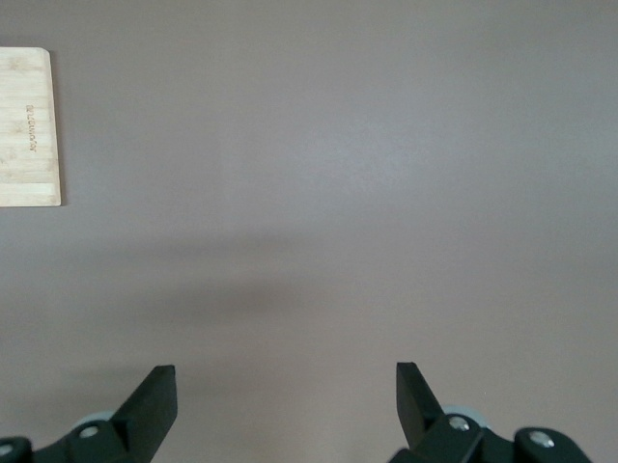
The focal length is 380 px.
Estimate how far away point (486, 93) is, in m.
0.59
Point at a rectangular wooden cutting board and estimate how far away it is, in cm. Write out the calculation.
Position in the image: (29, 149)
Edge pixels: (30, 48), (30, 205)
Size in pixels = 205 - 48 = 157 px
Actual size ~ 23.9 cm
Depth = focal length * actual size / size in pixels = 380 * 23.9 / 157 = 57.8 cm
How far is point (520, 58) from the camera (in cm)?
58.6
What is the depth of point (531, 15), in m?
0.58
